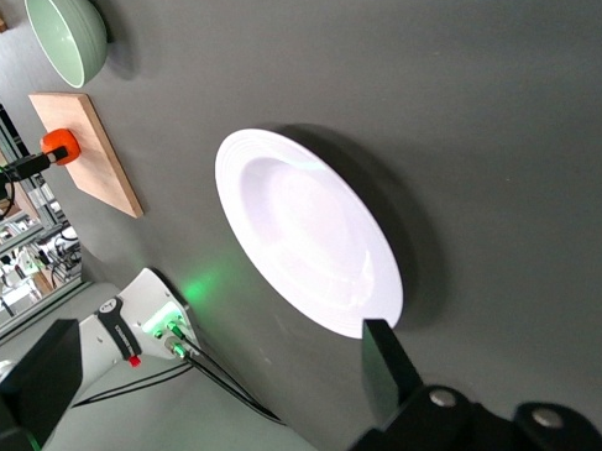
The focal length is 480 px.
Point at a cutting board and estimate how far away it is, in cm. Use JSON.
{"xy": [98, 173], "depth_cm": 91.9}
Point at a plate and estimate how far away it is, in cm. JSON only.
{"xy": [298, 220], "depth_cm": 46.3}
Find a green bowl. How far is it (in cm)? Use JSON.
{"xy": [68, 25], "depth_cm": 53.6}
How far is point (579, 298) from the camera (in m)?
0.283
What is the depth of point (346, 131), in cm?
36.3
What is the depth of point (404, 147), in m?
0.328
